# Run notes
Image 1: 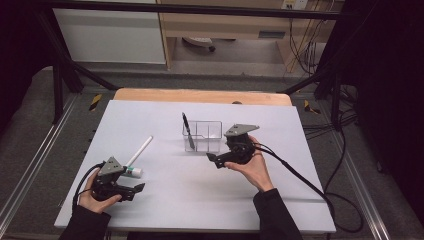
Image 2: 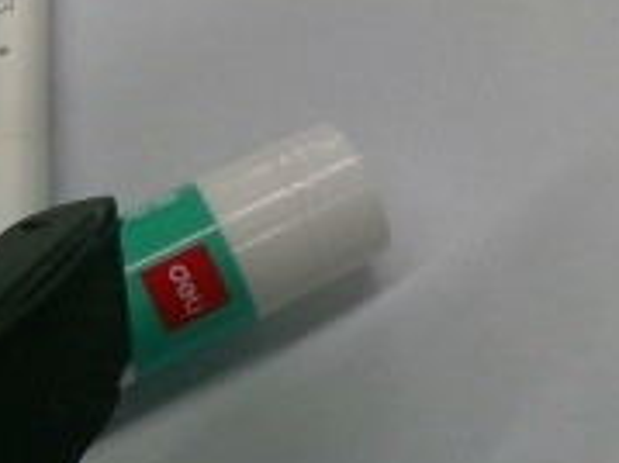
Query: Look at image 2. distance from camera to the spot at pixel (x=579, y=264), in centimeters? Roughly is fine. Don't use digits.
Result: fourteen centimetres
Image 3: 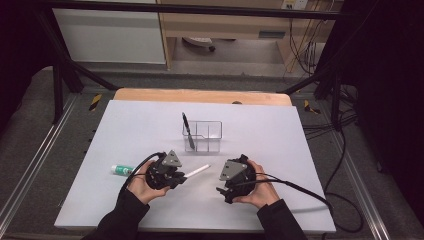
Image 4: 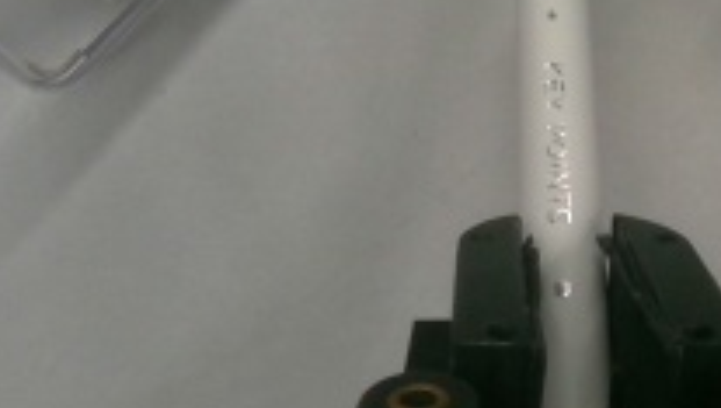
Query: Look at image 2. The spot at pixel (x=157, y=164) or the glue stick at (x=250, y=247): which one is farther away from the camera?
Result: the spot at pixel (x=157, y=164)
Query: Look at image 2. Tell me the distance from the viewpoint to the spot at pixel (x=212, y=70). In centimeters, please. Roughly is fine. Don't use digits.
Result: sixteen centimetres
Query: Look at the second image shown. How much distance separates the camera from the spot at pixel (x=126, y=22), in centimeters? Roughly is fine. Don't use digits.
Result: seventeen centimetres
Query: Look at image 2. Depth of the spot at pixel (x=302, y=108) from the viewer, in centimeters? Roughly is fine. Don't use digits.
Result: sixteen centimetres
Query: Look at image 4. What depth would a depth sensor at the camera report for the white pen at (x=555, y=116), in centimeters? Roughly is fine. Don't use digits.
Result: nine centimetres
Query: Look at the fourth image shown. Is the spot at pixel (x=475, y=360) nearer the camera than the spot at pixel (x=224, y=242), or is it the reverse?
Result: the spot at pixel (x=475, y=360)
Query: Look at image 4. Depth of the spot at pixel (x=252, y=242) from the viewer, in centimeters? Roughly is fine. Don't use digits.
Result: seventeen centimetres
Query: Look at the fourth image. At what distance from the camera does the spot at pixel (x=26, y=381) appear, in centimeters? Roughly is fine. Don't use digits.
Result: seventeen centimetres
